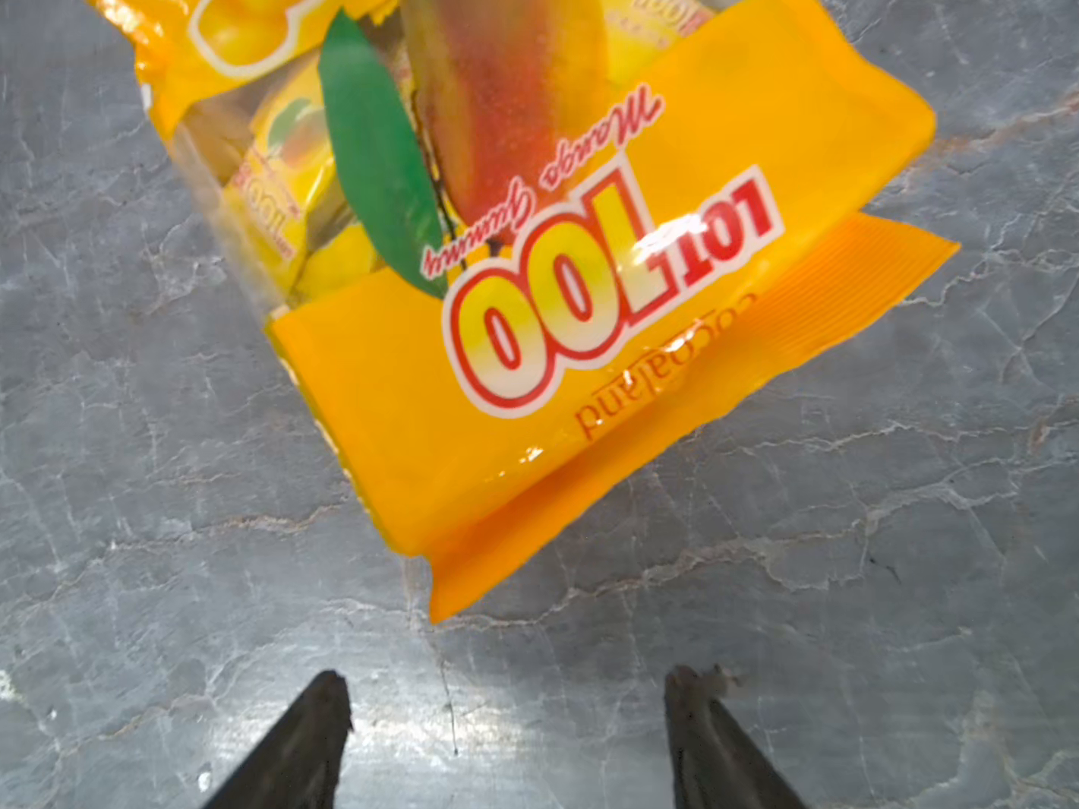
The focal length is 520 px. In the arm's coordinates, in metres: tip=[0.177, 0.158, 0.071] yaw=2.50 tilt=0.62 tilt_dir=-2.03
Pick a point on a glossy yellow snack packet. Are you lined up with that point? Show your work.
Glossy yellow snack packet: at (601, 243)
Where the gripper would land, going straight down: (522, 613)
Error right in the picture ≈ 0.021 m
Error up in the picture ≈ 0.082 m
Picture right, in the arm's axes = (cos(yaw), sin(yaw)) = (cos(2.50), sin(2.50)) = (-0.801, 0.598)
Picture up, in the arm's axes = (-sin(yaw), cos(yaw)) = (-0.598, -0.801)
Move = error right * picture right + error up * picture up = 0.021 * (-0.801, 0.598) + 0.082 * (-0.598, -0.801) = (-0.066, -0.053) m
Target = tip + move = (0.177, 0.158) + (-0.066, -0.053) = (0.111, 0.105) m
Length of the move = sqrt((-0.066)^2 + (-0.053)^2) = 0.085 m
Lined up (within 0.02 m)? 0.085 >= 0.02, so no
